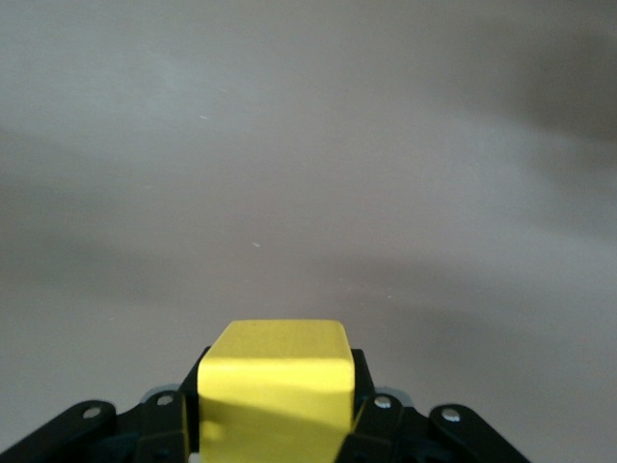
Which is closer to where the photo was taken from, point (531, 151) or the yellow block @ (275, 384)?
the yellow block @ (275, 384)
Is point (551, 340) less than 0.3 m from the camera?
no
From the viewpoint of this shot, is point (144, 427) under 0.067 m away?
no
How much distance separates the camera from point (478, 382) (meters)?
0.439 m
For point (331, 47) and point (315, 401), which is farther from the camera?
point (331, 47)
